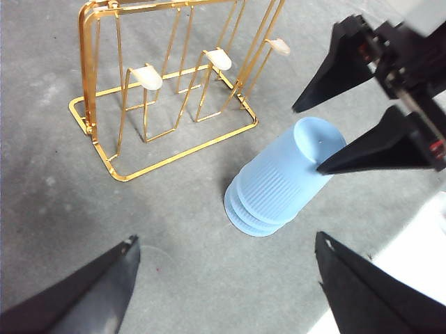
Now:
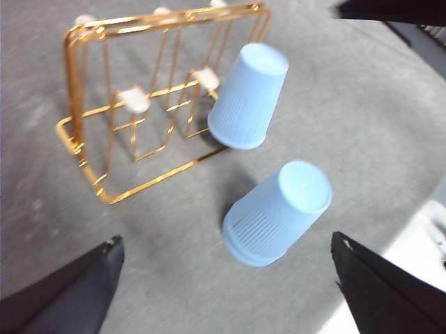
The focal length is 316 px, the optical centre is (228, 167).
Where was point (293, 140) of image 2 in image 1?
hidden
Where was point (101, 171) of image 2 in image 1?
[112, 150]
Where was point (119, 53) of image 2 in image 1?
[131, 34]
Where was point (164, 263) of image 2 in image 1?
[174, 242]
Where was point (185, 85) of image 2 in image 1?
[196, 68]
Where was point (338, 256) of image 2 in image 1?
on the gripper
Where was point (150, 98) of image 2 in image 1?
[161, 79]
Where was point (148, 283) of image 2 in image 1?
[158, 260]
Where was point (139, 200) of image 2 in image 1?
[150, 180]
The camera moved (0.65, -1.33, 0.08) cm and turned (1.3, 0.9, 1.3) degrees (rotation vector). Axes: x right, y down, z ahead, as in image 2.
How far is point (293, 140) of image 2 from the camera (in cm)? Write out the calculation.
Same point in image 1: hidden, so can't triangulate
Depth ≈ 53.1 cm
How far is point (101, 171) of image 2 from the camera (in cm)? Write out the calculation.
Same point in image 1: (112, 150)
Lens distortion: small
With the camera's turn undone = (112, 150) rotated by (-1.3, -0.9, -1.3) degrees = (106, 160)
Parallax in y = 160 − 171 = -11 px
Pixels from centre = 160 − 167 = -7 px
Depth = (focal length × move down − pixels from centre × move ahead) / parallax = (316 × (-1.33) − (-7) × 0.08) / (-11) = (-420.28 − (-0.56)) / (-11) = -419.72 / (-11) = 38.2 cm
